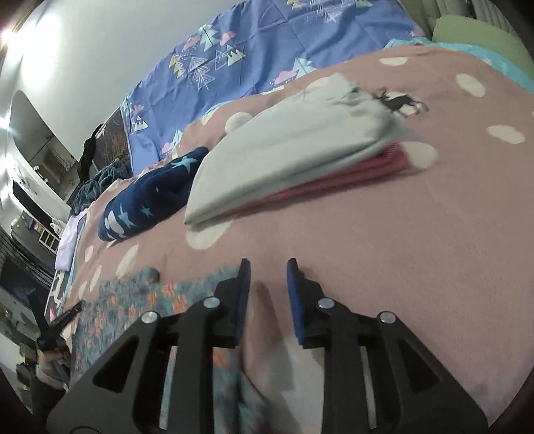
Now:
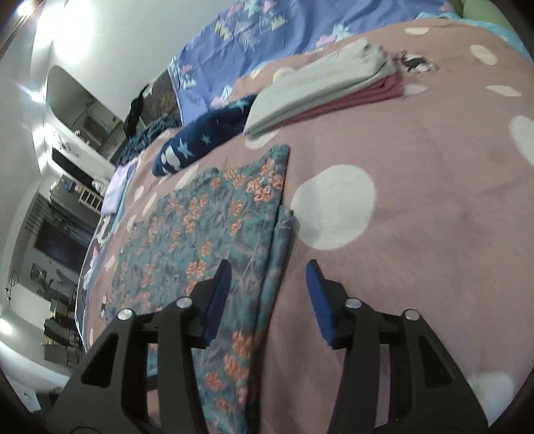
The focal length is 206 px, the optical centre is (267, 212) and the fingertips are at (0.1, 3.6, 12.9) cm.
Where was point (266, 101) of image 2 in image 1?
[213, 173]
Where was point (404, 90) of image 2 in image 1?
[409, 159]
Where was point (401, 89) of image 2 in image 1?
[404, 157]
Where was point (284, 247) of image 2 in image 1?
out of view
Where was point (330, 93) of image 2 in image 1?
[314, 167]
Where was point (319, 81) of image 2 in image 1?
[293, 143]
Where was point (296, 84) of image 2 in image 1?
[258, 145]
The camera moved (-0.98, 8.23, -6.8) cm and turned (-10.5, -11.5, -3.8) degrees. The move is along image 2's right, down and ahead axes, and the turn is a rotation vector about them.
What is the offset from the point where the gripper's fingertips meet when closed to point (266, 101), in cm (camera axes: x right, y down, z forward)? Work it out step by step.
Match in image 1: (213, 173)
Lens distortion: too large to triangulate
Depth by eye ≈ 28.1 cm
Right of the camera ≈ -0.3 cm
Down from the camera ≈ -16.9 cm
From the fingertips = (right, down, depth) - fingertips = (-0.3, -16.9, 28.1) - (0.1, 3.6, 12.9) = (-0.4, -20.5, 15.2) cm
Would closing now pinch that exact spot? no
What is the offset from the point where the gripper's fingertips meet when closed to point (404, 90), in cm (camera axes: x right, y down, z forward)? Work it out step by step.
Match in image 1: (409, 159)
Lens distortion: too large to triangulate
Depth by eye ≈ 16.5 cm
Right of the camera ≈ 15.5 cm
Down from the camera ≈ -13.8 cm
From the fingertips = (right, down, depth) - fingertips = (15.5, -13.8, 16.5) - (0.1, 3.6, 12.9) = (15.4, -17.4, 3.6) cm
Would closing now pinch that exact spot? no
